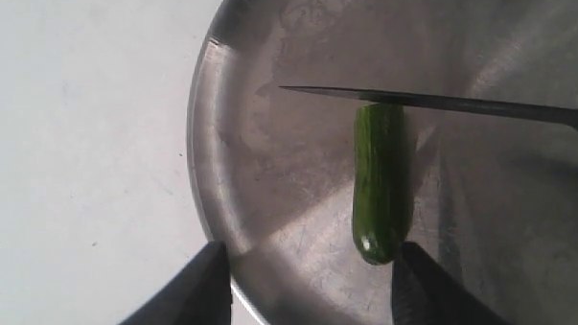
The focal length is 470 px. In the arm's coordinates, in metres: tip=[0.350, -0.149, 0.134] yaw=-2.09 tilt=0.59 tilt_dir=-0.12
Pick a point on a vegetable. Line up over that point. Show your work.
Vegetable: pixel (381, 188)
Going straight down, the gripper lands at: (361, 258)
Gap right in the image ≈ 0.009 m
Gap up in the image ≈ 0.031 m
Image right, in the arm's axes = (cos(yaw), sin(yaw)) = (cos(-2.09), sin(-2.09)) = (-0.496, -0.868)
Image up, in the arm's axes = (-sin(yaw), cos(yaw)) = (0.868, -0.496)
Move = gap right × image right + gap up × image up = 0.009 × (-0.496, -0.868) + 0.031 × (0.868, -0.496) = (0.022, -0.023) m
Goal = tip + move = (0.350, -0.149) + (0.022, -0.023) = (0.372, -0.172) m
Distance to move = √(0.022² + (-0.023)²) = 0.032 m
Lined up before moving (within 0.02 m)? 0.032 ≥ 0.02, so no
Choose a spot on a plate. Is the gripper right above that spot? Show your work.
Plate: pixel (505, 22)
Going straight down, the gripper lands at: (361, 258)
Gap right in the image ≈ 0.069 m
Gap up in the image ≈ 0.112 m
Image right, in the arm's axes = (cos(yaw), sin(yaw)) = (cos(-2.09), sin(-2.09)) = (-0.496, -0.868)
Image up, in the arm's axes = (-sin(yaw), cos(yaw)) = (0.868, -0.496)
Move = gap right × image right + gap up × image up = 0.069 × (-0.496, -0.868) + 0.112 × (0.868, -0.496) = (0.063, -0.115) m
Goal = tip + move = (0.350, -0.149) + (0.063, -0.115) = (0.413, -0.264) m
Distance to move = √(0.063² + (-0.115)²) = 0.131 m
Lined up (within 0.02 m)? 0.131 ≥ 0.02, so no
